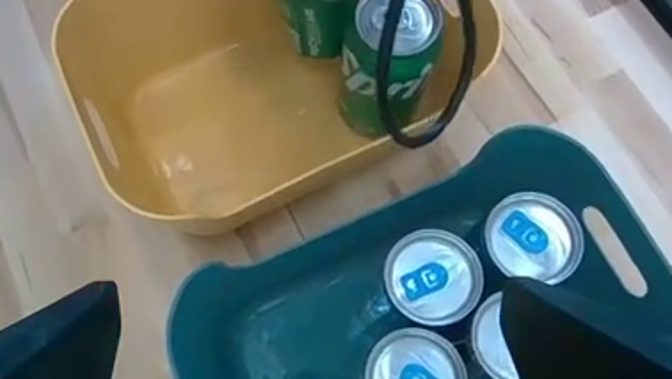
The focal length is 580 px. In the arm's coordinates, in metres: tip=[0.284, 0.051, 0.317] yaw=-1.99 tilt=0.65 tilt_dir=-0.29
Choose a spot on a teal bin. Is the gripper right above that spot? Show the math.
Teal bin: pixel (280, 321)
Where the gripper would land: (325, 361)
Error right in the picture ≈ -0.034 m
Error up in the picture ≈ 0.030 m
Picture right, in the arm's axes = (cos(yaw), sin(yaw)) = (cos(-1.99), sin(-1.99)) = (-0.407, -0.913)
Picture up, in the arm's axes = (-sin(yaw), cos(yaw)) = (0.913, -0.407)
Move = error right × picture right + error up × picture up = -0.034 × (-0.407, -0.913) + 0.030 × (0.913, -0.407) = (0.041, 0.019) m
Goal = tip + move = (0.284, 0.051) + (0.041, 0.019) = (0.325, 0.070) m
Distance to move = √(0.041² + 0.019²) = 0.045 m
Lined up (within 0.02 m)? 0.045 ≥ 0.02, so no
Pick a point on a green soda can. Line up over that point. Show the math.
Green soda can: pixel (315, 9)
Where the gripper would land: (325, 361)
Error right in the picture ≈ -0.003 m
Error up in the picture ≈ 0.232 m
Picture right, in the arm's axes = (cos(yaw), sin(yaw)) = (cos(-1.99), sin(-1.99)) = (-0.407, -0.913)
Picture up, in the arm's axes = (-sin(yaw), cos(yaw)) = (0.913, -0.407)
Move = error right × picture right + error up × picture up = -0.003 × (-0.407, -0.913) + 0.232 × (0.913, -0.407) = (0.213, -0.092) m
Goal = tip + move = (0.284, 0.051) + (0.213, -0.092) = (0.497, -0.041) m
Distance to move = √(0.213² + (-0.092)²) = 0.232 m
Lined up before moving (within 0.02 m)? 0.232 ≥ 0.02, so no
